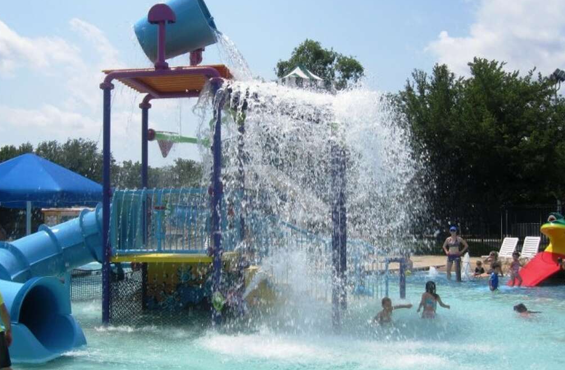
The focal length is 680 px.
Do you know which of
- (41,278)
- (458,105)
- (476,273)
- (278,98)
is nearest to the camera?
(41,278)

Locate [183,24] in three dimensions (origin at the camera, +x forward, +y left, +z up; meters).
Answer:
(9.96, 1.46, 2.36)

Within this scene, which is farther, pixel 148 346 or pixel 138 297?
pixel 138 297

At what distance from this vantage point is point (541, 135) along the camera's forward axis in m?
25.0

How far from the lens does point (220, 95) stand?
9092 millimetres

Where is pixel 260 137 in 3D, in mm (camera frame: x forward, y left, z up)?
(10514, 343, 732)

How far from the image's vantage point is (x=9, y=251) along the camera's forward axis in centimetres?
936

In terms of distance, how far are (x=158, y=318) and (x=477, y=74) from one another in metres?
19.5

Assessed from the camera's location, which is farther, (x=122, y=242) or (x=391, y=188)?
(x=391, y=188)

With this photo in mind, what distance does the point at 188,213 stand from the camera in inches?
369

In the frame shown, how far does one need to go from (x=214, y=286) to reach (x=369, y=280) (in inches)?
143

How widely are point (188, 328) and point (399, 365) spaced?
142 inches

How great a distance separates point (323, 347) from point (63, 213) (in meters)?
15.2

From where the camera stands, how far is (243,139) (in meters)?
10.6

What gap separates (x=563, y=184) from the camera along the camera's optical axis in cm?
2698

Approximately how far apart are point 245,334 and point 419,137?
753 inches

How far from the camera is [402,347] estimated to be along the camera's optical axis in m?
8.18

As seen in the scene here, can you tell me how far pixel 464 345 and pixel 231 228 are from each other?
3535mm

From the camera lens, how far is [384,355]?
772 centimetres

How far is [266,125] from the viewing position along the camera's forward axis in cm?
977

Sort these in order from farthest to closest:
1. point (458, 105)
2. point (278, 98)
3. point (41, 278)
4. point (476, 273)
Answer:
point (458, 105) → point (476, 273) → point (278, 98) → point (41, 278)

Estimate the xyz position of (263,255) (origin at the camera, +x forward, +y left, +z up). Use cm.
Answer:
(1009, 28, -105)
